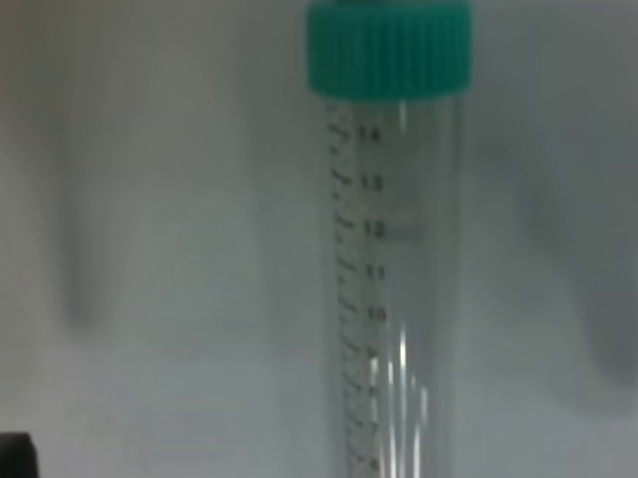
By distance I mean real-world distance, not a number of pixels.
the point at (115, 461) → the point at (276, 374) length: 4 centimetres.
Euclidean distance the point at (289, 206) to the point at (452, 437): 5 centimetres.
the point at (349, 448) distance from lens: 16 centimetres.
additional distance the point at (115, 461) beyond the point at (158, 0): 3 centimetres.
